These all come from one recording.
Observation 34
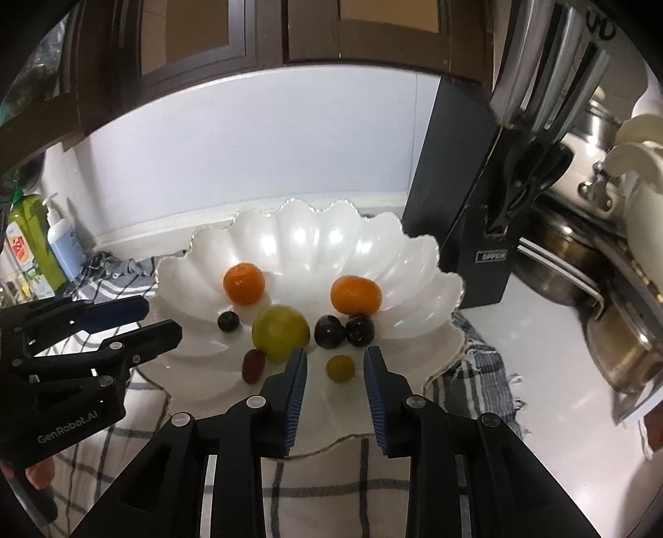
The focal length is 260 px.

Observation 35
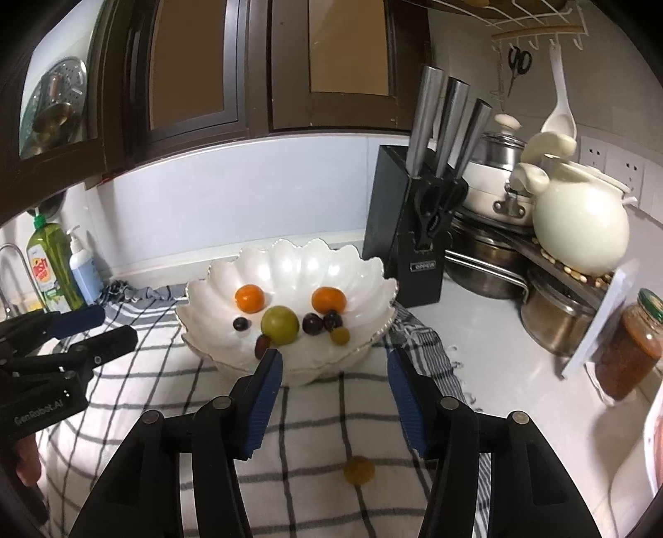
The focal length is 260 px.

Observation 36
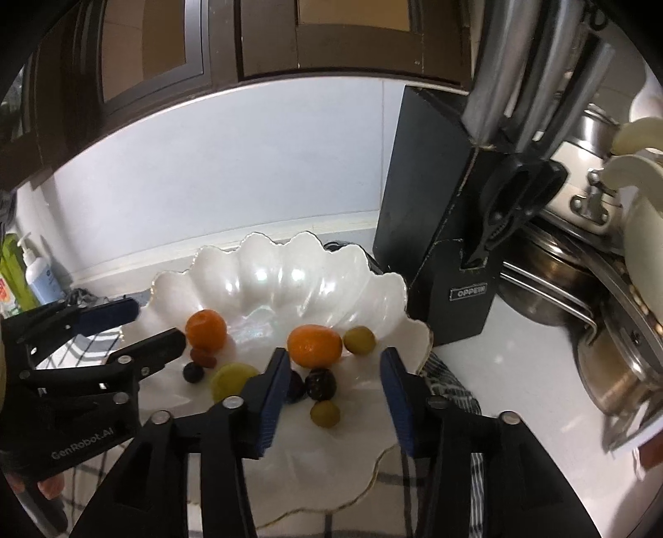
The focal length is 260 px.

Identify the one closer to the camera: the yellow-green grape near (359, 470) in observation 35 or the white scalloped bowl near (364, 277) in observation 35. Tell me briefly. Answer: Should be the yellow-green grape.
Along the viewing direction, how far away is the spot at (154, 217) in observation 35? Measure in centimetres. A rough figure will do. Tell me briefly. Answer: That's 39 cm.
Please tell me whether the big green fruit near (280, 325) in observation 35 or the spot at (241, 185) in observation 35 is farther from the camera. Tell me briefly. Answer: Looks like the spot at (241, 185) in observation 35.
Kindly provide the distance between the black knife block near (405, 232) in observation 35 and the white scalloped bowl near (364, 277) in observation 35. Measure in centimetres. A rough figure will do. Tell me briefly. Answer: Just about 9 cm.
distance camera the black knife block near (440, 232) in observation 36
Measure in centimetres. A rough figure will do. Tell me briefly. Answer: Approximately 17 cm.
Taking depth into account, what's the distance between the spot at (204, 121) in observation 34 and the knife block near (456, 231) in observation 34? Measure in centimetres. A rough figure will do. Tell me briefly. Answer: Somewhere around 33 cm.
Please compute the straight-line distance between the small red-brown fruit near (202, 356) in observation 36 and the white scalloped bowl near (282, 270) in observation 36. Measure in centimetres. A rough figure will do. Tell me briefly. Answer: Best guess: 13 cm.
